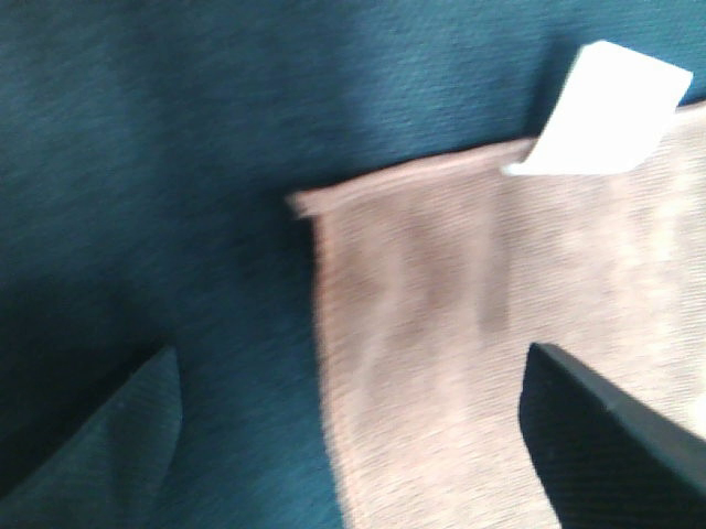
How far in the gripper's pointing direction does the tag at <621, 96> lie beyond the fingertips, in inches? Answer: 0.8in in the pointing direction.
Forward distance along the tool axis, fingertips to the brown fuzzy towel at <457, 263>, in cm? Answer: Something like 1.5cm.
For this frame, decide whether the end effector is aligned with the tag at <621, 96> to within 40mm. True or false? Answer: False
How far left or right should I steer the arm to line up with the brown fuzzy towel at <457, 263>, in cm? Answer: Looks like 2.5cm right.
